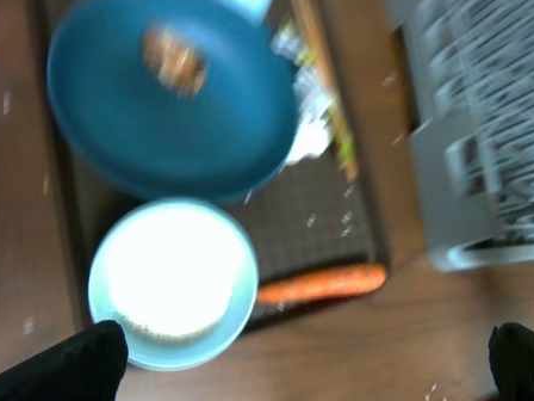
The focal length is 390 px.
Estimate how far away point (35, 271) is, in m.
0.287
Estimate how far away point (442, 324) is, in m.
0.450
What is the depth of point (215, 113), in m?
0.368
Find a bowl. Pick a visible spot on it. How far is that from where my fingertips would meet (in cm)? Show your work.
Where the fingertips would meet: at (307, 343), depth ≈ 9.5 cm
Bowl: at (156, 355), depth ≈ 28.3 cm
Ahead = object depth − fingertip depth = 28.3 − 9.5 = 18.8 cm
Right of the fingertips ≈ -11.3 cm
Down from the fingertips ≈ 7.6 cm
Total distance = √(ahead² + right² + down²) = √(18.8² + (-11.3)² + 7.6²) = 23.2 cm
